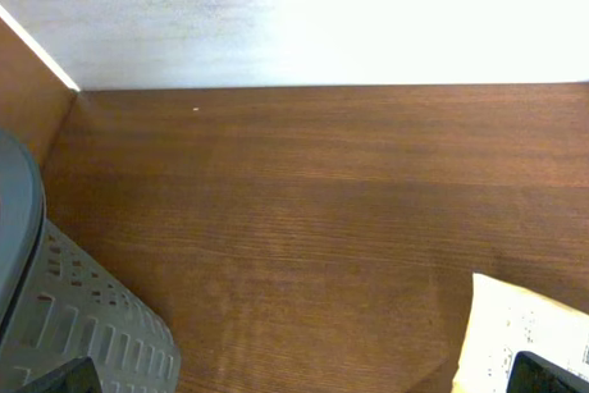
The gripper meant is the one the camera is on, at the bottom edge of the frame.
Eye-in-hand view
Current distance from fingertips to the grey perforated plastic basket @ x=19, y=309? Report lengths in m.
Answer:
It measures 0.153m.
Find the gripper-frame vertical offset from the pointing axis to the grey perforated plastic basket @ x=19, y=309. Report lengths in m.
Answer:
It's 0.038m down in the gripper's frame.
